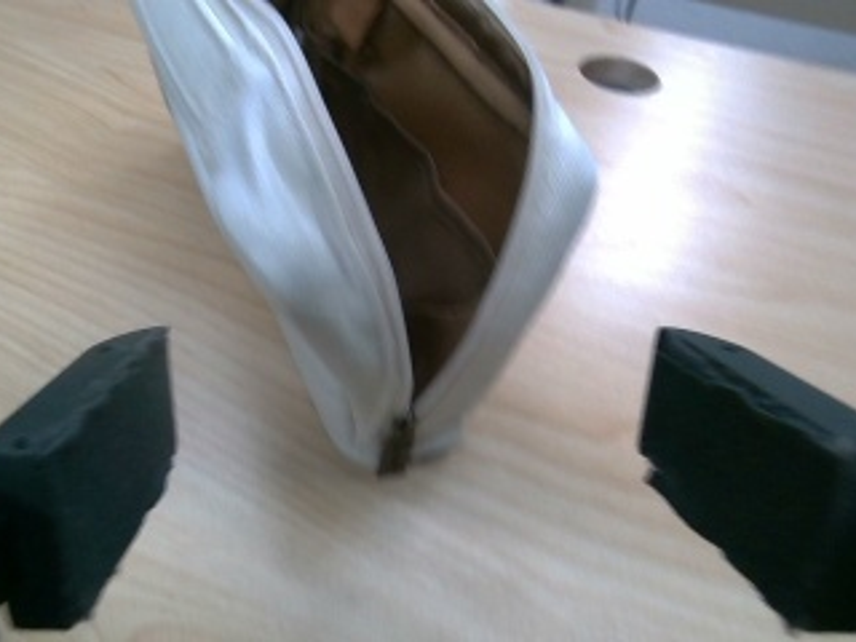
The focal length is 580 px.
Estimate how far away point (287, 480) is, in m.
0.180
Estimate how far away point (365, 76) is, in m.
0.210
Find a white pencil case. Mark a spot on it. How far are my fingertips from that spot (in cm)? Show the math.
Where the fingertips would meet: pixel (405, 365), depth ≈ 11.2 cm
White pencil case: pixel (391, 153), depth ≈ 19.3 cm
Ahead = object depth − fingertip depth = 19.3 − 11.2 = 8.1 cm
Right of the fingertips ≈ 0.2 cm
Down from the fingertips ≈ -6.4 cm
Straight-line distance = √(ahead² + right² + down²) = √(8.1² + 0.2² + (-6.4)²) = 10.3 cm
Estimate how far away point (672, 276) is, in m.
0.246
